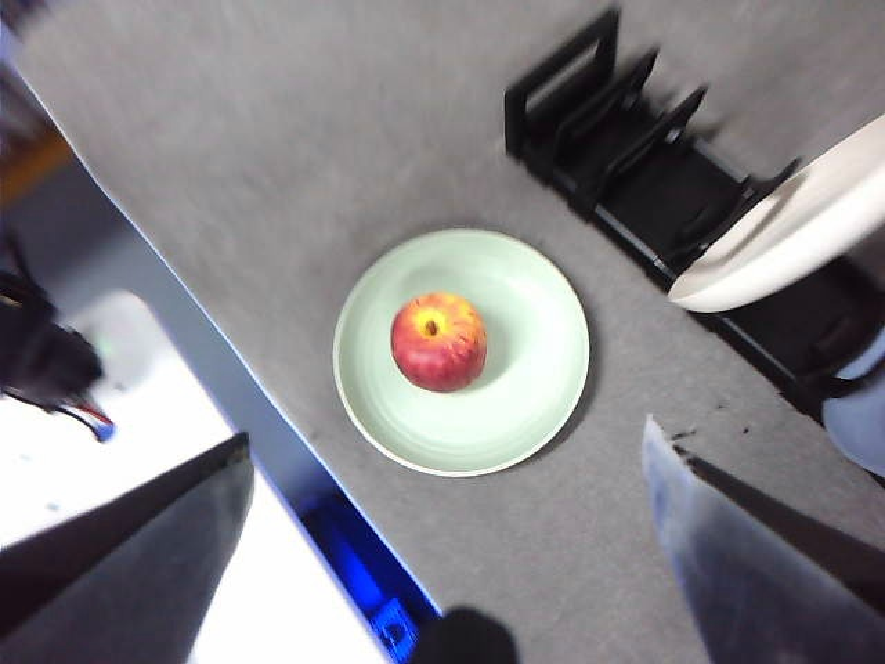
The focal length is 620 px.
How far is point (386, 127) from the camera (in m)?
0.59
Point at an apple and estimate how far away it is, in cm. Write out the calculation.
Pixel: (437, 332)
Opposite edges: (439, 292), (439, 390)
Apparent size = 390 − 292 = 98 px
True size ≈ 7.2 cm
Distance = focal length × true size / apparent size = 620 × 7.2 / 98 = 45.6 cm
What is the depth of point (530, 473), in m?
0.47
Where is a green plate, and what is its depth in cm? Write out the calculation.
Pixel: (480, 429)
Opposite edges: (333, 352), (588, 352)
Apparent size = 588 − 333 = 255 px
True size ≈ 19.8 cm
Distance = focal length × true size / apparent size = 620 × 19.8 / 255 = 48.1 cm
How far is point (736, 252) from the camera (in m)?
0.38
